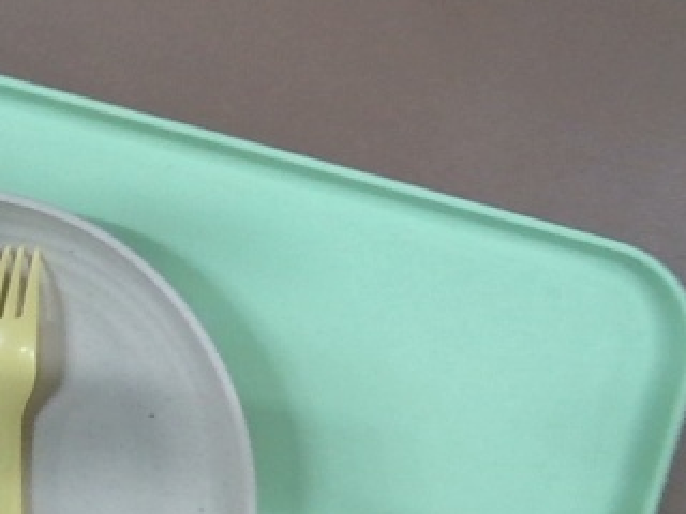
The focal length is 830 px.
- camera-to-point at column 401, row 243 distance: 11in
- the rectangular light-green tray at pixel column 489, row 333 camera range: 11in
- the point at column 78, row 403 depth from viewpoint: 11in
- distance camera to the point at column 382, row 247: 11in
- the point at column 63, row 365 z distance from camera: 11in
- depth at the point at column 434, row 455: 11in
